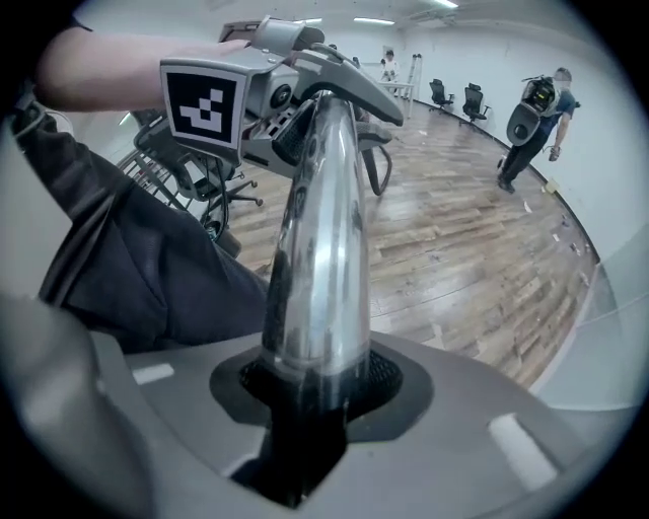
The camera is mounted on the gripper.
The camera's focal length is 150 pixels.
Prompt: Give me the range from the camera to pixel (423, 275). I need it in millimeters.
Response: 819 mm.

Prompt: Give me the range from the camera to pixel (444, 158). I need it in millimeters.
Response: 1469 mm.

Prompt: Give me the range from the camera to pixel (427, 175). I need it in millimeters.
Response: 1296 mm.

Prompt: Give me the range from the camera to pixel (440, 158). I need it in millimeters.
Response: 1471 mm.

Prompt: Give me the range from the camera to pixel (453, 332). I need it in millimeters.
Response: 625 mm.

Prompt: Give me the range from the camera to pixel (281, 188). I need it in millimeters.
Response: 1445 mm.

